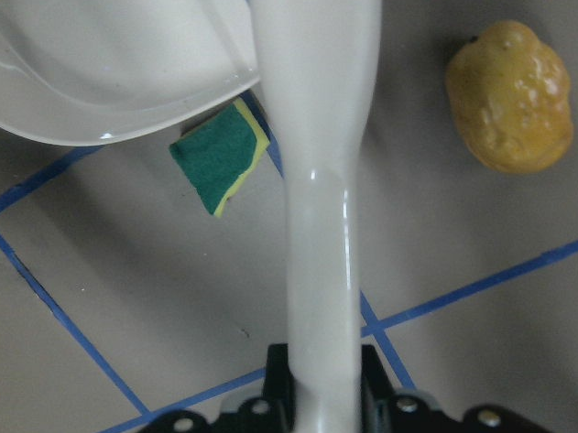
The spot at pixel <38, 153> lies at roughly 0.32 m from the camera.
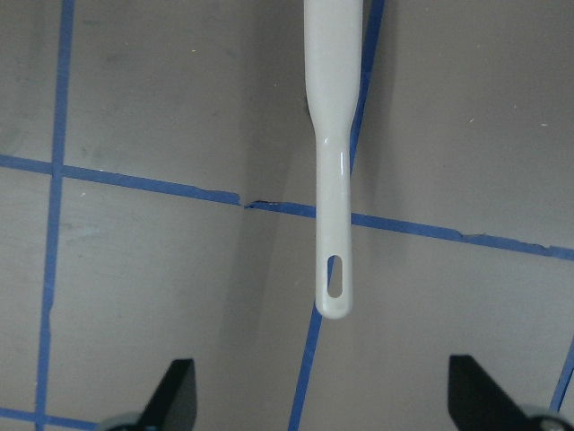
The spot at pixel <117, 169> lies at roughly 0.34 m from the camera.
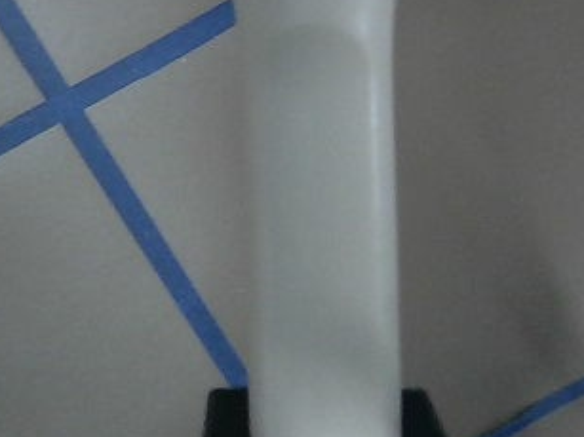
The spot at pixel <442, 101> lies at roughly 0.35 m from the camera.
